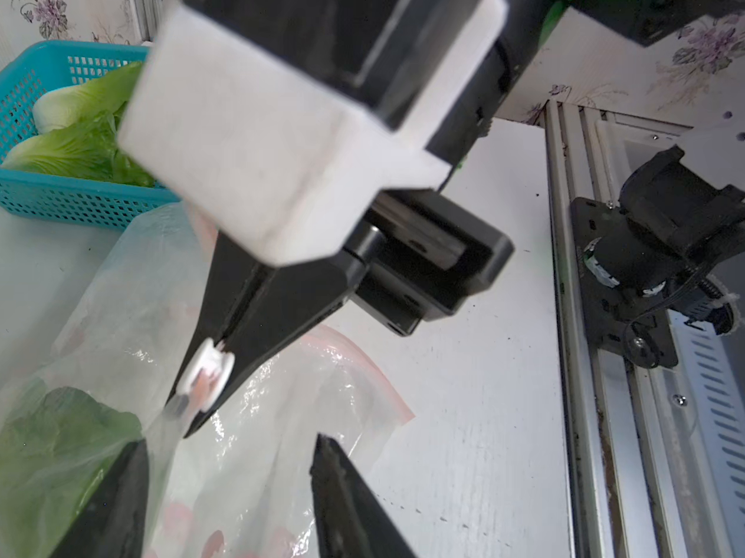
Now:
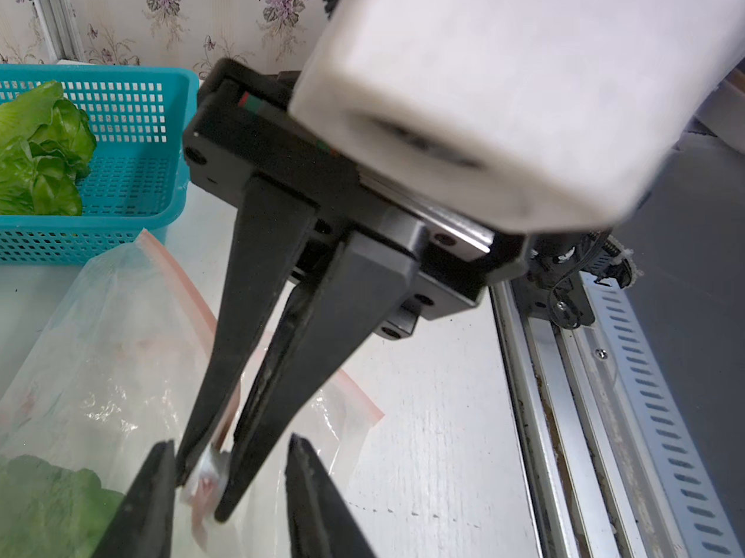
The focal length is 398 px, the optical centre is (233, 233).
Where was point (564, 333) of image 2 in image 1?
[639, 371]
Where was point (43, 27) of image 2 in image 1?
[132, 9]
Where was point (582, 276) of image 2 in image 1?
[670, 315]
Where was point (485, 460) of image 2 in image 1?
[526, 483]
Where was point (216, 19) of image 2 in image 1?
hidden
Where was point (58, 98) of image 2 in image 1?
hidden
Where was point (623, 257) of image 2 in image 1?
[725, 301]
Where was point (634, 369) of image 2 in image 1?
[718, 423]
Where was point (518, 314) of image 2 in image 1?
[587, 344]
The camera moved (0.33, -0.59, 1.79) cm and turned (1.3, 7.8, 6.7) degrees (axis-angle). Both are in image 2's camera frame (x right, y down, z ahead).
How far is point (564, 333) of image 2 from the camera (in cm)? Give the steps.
Same point in image 1: (639, 371)
Lens distortion: small, but non-square pixels can throw off triangulation
Estimated depth ≈ 40.5 cm
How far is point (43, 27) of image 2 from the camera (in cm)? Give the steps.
Same point in image 1: (132, 9)
Lens distortion: small, but non-square pixels can throw off triangulation
Estimated depth ≈ 74.0 cm
